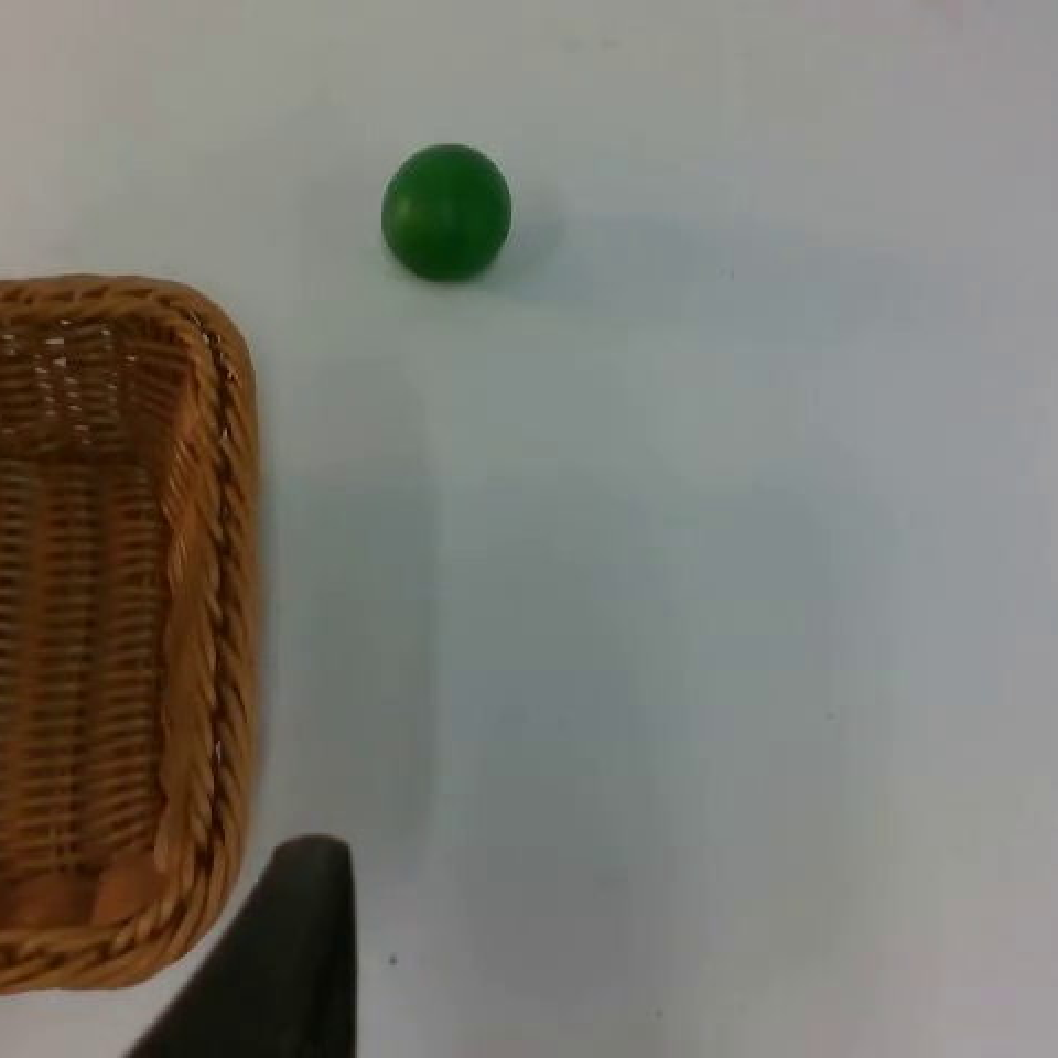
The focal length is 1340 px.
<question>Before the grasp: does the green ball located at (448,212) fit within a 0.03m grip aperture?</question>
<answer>No.</answer>
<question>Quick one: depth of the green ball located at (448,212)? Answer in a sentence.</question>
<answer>The camera is 0.431m from the green ball located at (448,212).</answer>
